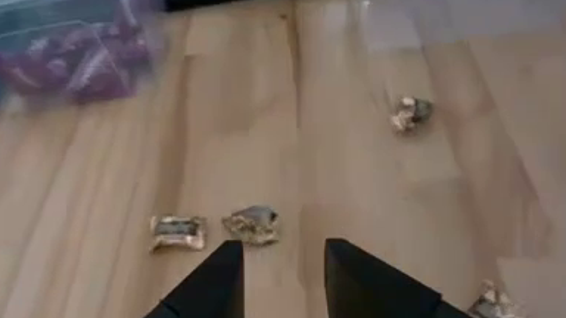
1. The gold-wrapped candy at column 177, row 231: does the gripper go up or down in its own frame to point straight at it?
Down.
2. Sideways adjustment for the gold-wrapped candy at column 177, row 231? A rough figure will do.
Left by 6 centimeters.
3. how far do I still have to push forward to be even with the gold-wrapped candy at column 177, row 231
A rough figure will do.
Approximately 27 centimeters.
